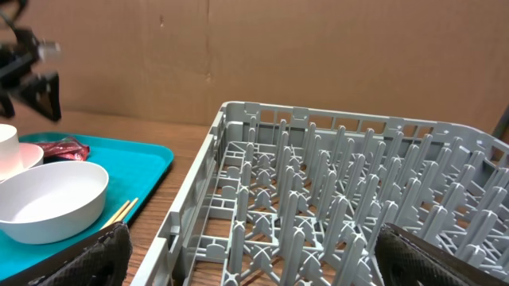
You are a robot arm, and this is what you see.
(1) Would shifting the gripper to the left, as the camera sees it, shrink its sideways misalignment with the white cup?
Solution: yes
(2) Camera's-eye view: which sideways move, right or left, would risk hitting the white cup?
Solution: left
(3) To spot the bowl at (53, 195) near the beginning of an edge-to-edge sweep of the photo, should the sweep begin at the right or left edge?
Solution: left
